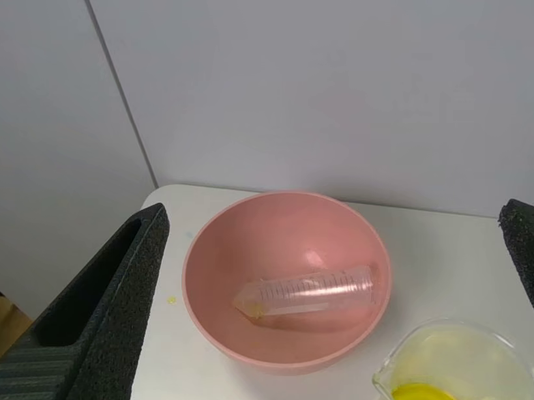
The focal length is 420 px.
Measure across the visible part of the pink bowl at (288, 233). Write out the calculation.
Physical size ≈ 14.6 cm
Opposite edges: (218, 348), (355, 211)
Size in pixels = √((355 − 218)² + (348 − 211)²) = 194 px
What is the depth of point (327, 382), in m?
0.332
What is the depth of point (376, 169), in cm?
40.0
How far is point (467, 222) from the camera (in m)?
0.427
